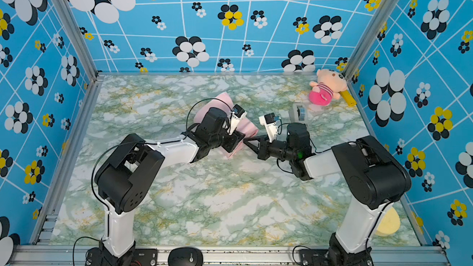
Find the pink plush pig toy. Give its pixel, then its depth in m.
(329, 84), 1.095 m
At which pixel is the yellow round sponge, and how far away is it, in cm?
(390, 222), 79.1 cm
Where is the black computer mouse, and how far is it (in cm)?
(188, 259), 73.9 cm
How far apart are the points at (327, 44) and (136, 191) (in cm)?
99.5
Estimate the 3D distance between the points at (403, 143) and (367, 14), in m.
0.492
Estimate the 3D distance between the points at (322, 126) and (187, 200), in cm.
59.2
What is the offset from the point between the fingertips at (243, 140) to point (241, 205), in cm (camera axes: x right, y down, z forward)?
-2.1, 19.9, -7.9
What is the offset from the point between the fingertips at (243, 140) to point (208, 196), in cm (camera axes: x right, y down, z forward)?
-12.5, 17.6, -6.2
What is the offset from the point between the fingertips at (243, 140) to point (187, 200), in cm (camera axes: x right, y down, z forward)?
-19.4, 18.8, -6.8
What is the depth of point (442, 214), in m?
0.760
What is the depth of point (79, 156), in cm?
97.4
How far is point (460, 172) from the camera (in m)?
0.723
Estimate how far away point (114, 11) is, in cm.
102.3
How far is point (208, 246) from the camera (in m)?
0.789
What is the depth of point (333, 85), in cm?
109.3
